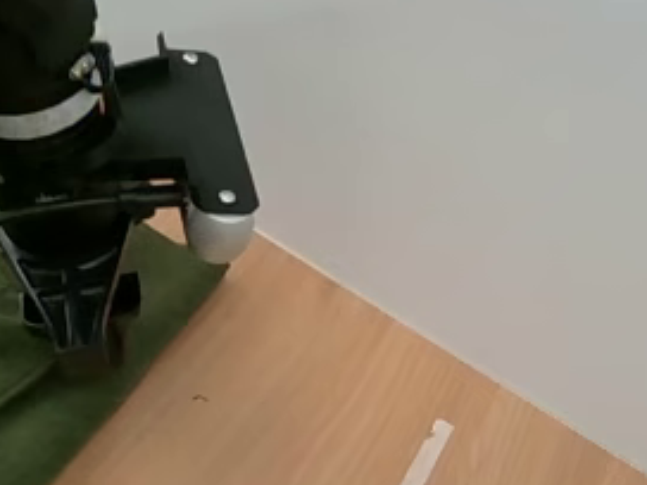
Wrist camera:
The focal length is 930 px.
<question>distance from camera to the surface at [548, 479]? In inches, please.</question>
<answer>22.3in</answer>
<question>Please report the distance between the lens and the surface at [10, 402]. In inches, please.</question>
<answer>18.7in</answer>
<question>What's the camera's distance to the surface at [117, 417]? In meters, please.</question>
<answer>0.495m</answer>
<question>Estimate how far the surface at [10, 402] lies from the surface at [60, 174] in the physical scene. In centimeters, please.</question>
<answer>15.4cm</answer>
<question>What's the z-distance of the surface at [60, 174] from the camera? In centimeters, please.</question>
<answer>38.6cm</answer>
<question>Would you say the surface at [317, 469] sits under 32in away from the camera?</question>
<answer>yes</answer>
